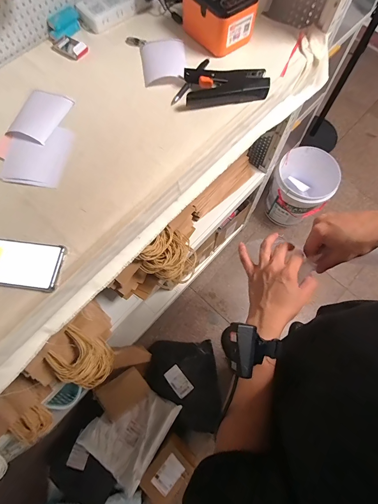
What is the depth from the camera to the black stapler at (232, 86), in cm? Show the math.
Opposite edges: (187, 94), (268, 93)
Physical span across the line of sight ≈ 16.8 cm
Span in pixels = √((268 - 187)² + (94 - 93)²) = 81 px
Focal length ≈ 260 px
Distance from the camera = focal length · physical span / span in pixels = 260 · 16.8 / 81 = 53.9 cm
